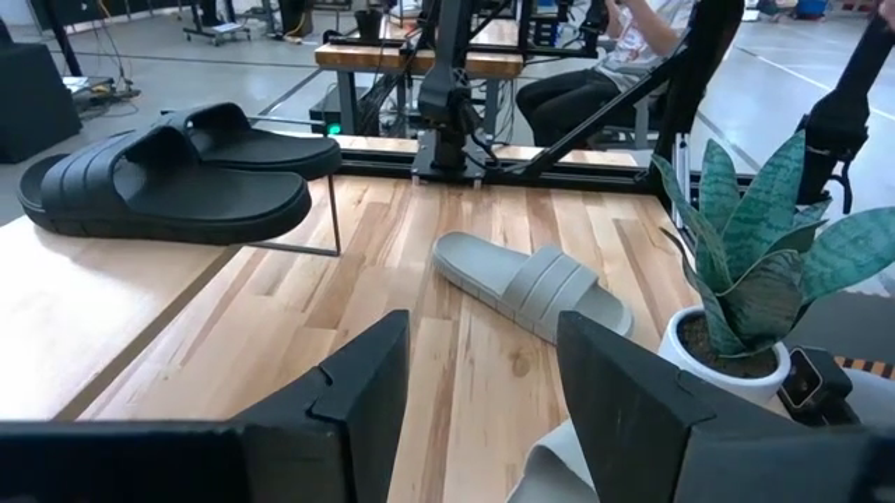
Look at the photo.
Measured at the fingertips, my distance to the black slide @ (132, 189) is 39 centimeters.
